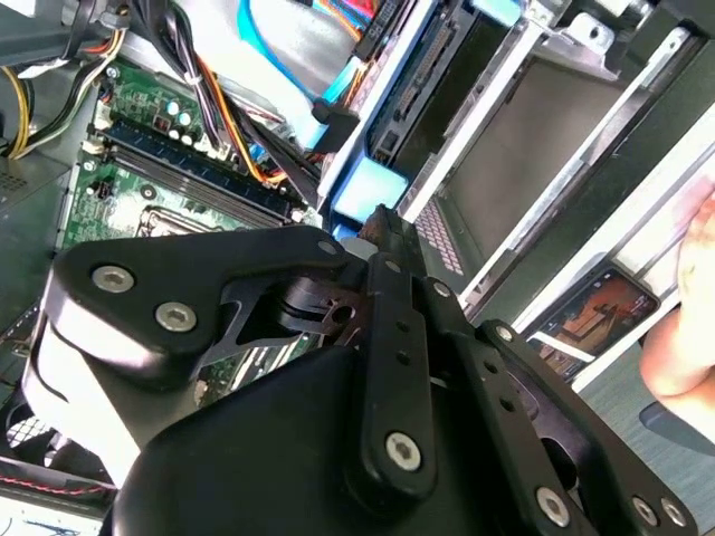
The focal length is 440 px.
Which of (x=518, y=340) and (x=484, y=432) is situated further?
(x=518, y=340)

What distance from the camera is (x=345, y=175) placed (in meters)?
0.192

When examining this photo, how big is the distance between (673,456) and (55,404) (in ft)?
8.006

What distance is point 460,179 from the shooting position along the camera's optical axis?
0.324m

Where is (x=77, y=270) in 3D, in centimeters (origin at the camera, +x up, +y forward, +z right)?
(-0.1, 6.9, -4.4)

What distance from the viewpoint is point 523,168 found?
244 mm

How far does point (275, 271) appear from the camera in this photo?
9.7cm

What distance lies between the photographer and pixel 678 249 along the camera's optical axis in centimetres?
38.7

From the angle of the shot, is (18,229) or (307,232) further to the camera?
(18,229)

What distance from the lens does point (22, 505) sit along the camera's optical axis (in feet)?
0.901

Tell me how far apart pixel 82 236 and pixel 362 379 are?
35.6 cm

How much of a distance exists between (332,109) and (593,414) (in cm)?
9.9

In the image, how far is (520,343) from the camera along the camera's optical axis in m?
0.117

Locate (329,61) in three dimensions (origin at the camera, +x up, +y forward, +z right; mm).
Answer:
(140, 303, -19)

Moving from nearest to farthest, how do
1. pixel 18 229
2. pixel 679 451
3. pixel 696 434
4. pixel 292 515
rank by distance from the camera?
pixel 292 515 < pixel 18 229 < pixel 696 434 < pixel 679 451

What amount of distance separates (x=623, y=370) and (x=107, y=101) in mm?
1826

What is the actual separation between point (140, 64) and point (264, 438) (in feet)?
1.019

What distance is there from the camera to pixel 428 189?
0.189 metres

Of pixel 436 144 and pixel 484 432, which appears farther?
pixel 436 144

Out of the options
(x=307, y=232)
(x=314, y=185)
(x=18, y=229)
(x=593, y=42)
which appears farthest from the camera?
(x=18, y=229)

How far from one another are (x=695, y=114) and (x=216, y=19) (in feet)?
0.899

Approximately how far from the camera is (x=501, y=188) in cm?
25.9

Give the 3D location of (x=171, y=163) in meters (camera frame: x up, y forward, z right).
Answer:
(0.067, 0.291, -0.122)
